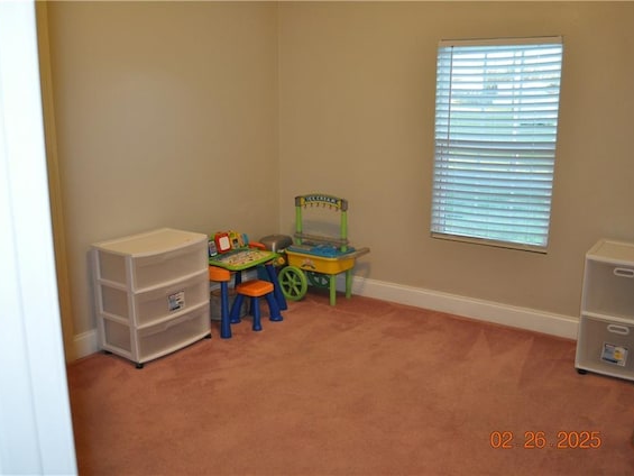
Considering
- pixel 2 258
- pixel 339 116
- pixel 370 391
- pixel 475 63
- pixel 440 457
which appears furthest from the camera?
pixel 339 116

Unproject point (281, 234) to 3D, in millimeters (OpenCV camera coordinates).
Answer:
(-259, -28, 4388)

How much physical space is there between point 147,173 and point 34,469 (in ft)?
9.84

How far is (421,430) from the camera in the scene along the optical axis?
246 cm

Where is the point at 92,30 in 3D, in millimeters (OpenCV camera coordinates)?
(-1100, -1014, 2975)

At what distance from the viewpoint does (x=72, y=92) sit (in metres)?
2.93

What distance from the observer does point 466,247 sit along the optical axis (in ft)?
12.0

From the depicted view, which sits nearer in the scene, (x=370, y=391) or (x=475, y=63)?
(x=370, y=391)

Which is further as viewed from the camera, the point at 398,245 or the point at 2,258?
the point at 398,245

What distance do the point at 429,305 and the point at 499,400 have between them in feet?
3.81

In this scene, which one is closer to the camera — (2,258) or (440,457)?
(2,258)

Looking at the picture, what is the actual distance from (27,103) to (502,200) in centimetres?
321

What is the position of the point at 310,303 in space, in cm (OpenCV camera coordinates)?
(-4, 42, 393)

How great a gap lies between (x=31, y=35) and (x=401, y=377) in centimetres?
267

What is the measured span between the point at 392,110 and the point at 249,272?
141 centimetres

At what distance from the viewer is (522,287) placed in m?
3.51

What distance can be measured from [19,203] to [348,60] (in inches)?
141

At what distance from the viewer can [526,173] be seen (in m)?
3.31

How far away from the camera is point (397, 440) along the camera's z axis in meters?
2.39

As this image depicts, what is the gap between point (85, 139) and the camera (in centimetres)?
302

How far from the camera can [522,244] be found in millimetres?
3401

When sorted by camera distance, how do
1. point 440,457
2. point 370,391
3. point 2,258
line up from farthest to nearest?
point 370,391 > point 440,457 > point 2,258

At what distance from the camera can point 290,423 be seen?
2507mm
